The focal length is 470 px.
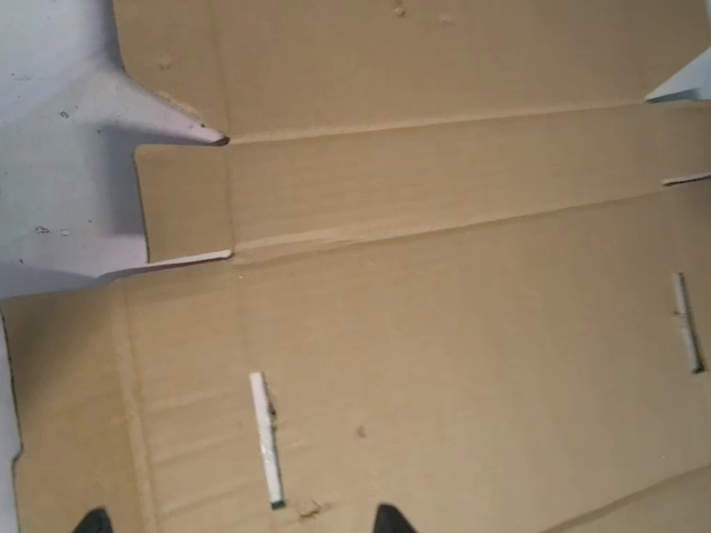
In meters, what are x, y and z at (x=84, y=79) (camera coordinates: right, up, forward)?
(-0.119, 0.077, 0.184)

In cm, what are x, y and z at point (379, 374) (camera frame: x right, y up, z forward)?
(0.8, -5.1, 24.5)

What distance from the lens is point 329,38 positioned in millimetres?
245

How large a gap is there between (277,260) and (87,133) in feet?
0.335

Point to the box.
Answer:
(456, 307)

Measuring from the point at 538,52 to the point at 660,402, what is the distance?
0.678 ft

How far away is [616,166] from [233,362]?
25.8cm

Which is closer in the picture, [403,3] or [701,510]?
[403,3]

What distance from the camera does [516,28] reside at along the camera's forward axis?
0.302 meters

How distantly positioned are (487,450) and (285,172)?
172 mm

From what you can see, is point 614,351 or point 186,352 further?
point 614,351

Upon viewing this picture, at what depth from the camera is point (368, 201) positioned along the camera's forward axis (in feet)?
0.817

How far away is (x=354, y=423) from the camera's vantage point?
0.778 ft

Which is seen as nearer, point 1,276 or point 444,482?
point 1,276

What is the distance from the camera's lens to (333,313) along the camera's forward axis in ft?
0.773

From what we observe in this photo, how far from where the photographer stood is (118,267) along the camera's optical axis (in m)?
0.187

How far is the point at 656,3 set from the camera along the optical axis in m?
0.359

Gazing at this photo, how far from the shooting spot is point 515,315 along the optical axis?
0.289 meters
